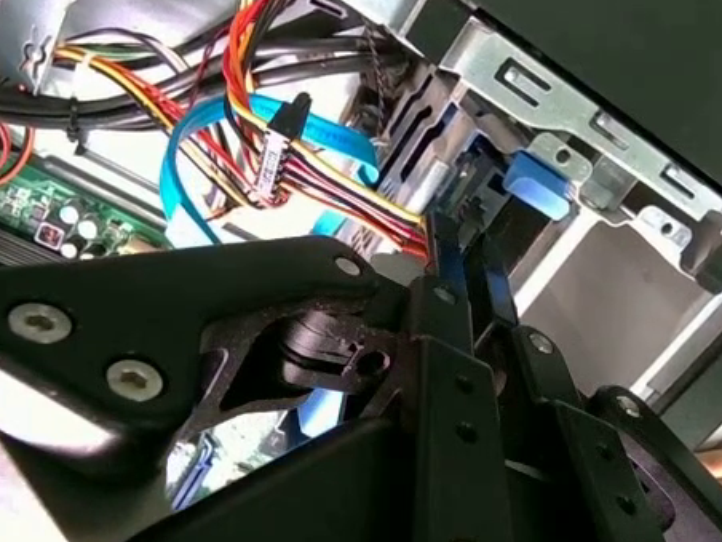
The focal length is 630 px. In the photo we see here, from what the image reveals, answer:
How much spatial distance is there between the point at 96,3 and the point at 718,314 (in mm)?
267

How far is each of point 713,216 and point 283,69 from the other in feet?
0.47

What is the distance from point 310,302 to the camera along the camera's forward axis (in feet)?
0.34

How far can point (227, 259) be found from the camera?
99 millimetres

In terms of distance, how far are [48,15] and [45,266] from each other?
0.606 feet

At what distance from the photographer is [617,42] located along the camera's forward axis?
0.13m

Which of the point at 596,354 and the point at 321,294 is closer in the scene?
the point at 321,294

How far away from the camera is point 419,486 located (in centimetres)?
7.1

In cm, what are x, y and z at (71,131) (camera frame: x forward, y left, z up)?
(24.7, 10.8, 5.2)

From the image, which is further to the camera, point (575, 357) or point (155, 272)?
point (575, 357)

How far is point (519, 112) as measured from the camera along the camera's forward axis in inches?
5.38

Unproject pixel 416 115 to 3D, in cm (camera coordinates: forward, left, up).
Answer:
(22.8, -2.0, 5.5)

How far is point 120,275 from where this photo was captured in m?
0.09

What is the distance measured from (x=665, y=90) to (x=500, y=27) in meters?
0.04

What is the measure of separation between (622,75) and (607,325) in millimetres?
121

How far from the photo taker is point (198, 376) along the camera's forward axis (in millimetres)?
77

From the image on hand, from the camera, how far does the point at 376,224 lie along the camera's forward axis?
163 mm

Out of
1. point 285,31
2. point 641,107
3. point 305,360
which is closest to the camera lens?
point 305,360

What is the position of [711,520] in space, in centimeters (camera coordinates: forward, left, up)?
(9.3, -5.5, -3.9)

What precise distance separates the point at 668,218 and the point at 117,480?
142 mm

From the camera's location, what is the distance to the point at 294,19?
0.22 metres

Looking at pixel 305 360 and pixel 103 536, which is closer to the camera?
pixel 103 536

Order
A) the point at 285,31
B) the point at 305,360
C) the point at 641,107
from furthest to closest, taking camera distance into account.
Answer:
the point at 285,31
the point at 641,107
the point at 305,360
